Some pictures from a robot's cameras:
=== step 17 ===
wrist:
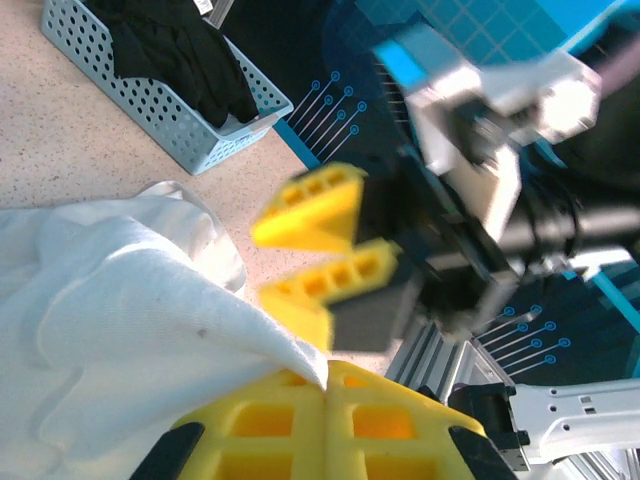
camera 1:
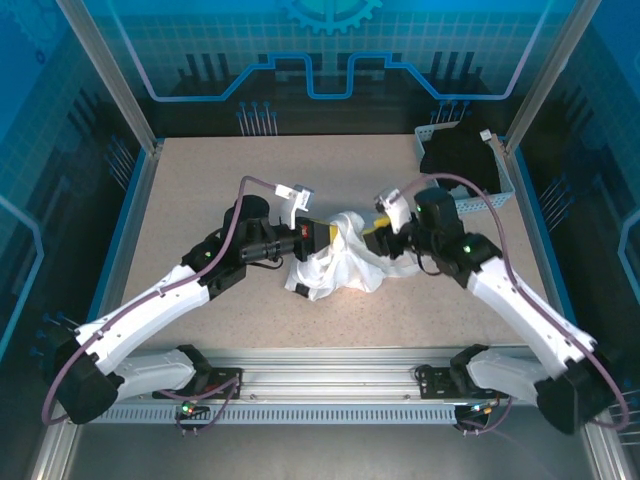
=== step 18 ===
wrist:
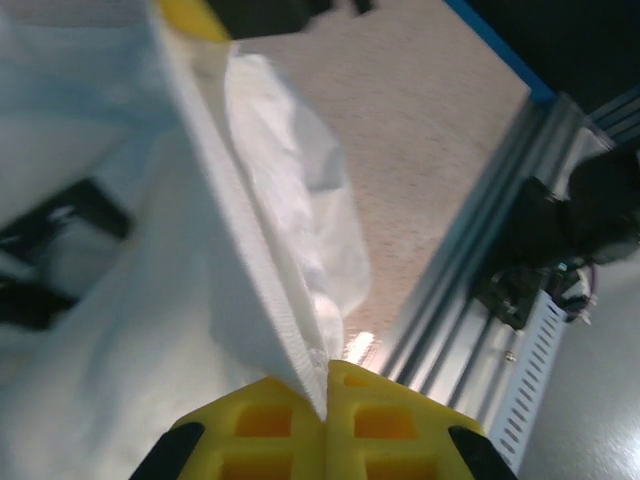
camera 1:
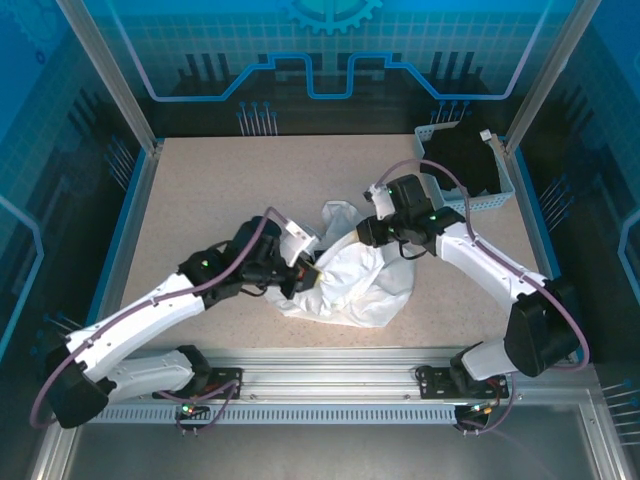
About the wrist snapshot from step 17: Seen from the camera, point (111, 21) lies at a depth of 45 cm.
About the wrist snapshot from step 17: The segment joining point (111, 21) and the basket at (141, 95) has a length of 8 cm.
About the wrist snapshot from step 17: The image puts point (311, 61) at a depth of 70 cm.
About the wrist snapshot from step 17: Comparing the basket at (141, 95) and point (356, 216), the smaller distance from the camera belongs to point (356, 216).
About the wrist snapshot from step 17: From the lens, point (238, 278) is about 47 cm away.
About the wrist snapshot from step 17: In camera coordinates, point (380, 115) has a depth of 68 cm.
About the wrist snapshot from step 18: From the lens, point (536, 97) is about 57 cm away.
